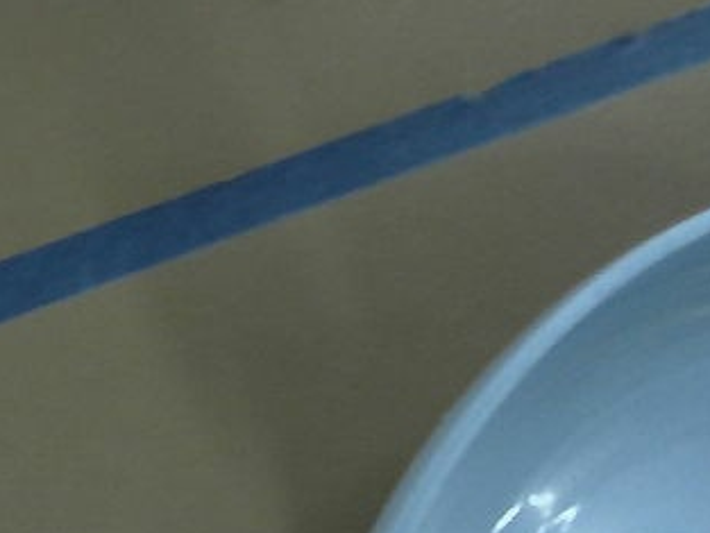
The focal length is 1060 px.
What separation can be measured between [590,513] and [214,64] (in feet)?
0.335

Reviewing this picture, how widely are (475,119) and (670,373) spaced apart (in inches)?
2.21

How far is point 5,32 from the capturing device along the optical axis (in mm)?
174

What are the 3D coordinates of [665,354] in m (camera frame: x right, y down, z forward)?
(0.053, 0.015, 0.190)

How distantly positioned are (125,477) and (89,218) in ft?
0.148

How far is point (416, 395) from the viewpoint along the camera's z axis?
0.193 metres

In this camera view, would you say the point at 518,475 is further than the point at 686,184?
No

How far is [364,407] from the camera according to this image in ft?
0.623

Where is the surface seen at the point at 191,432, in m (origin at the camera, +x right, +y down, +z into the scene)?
(-0.028, 0.029, 0.181)

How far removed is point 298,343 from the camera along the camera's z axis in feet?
0.612

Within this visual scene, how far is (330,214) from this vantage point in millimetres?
190

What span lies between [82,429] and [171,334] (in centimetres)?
2.2

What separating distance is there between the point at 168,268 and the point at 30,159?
30 mm

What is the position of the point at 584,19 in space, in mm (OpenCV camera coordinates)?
(41, -45, 203)

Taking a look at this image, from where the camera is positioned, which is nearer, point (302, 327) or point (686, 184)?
point (302, 327)

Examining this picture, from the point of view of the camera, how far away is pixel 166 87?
0.595ft

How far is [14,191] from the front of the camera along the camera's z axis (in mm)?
174

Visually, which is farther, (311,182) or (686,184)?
(686,184)

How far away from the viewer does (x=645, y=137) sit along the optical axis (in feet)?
0.680

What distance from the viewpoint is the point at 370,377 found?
0.625 ft

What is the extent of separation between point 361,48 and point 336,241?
34mm
